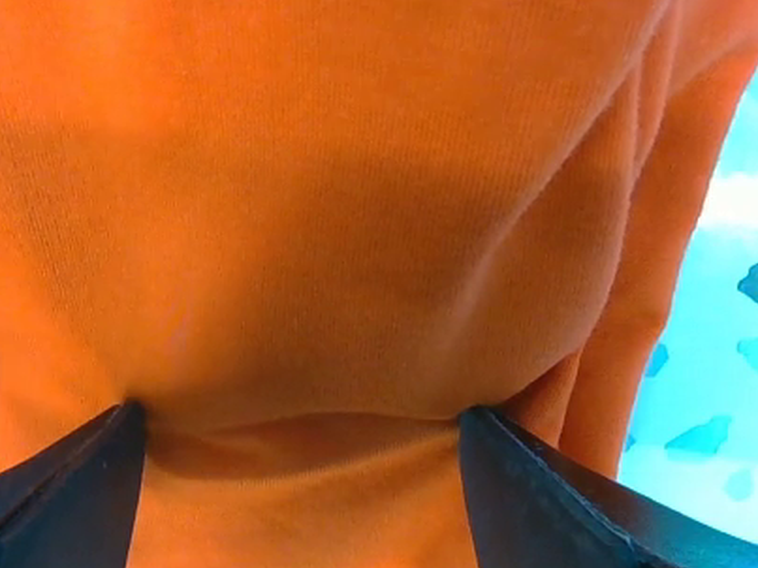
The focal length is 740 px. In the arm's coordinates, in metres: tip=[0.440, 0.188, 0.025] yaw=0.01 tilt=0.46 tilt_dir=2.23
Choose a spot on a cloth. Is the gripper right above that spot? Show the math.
Cloth: pixel (315, 162)
Where the gripper would land: (299, 422)
Error right in the image ≈ 0.007 m
Error up in the image ≈ 0.057 m
Image right, in the arm's axes = (cos(yaw), sin(yaw)) = (cos(0.01), sin(0.01)) = (1.000, 0.010)
Image up, in the arm's axes = (-sin(yaw), cos(yaw)) = (-0.010, 1.000)
Move = error right × image right + error up × image up = 0.007 × (1.000, 0.010) + 0.057 × (-0.010, 1.000) = (0.006, 0.057) m
Target = tip + move = (0.440, 0.188) + (0.006, 0.057) = (0.446, 0.245) m
Length of the move = √(0.006² + 0.057²) = 0.057 m
Lined up (within 0.02 m)? 0.057 ≥ 0.02, so no
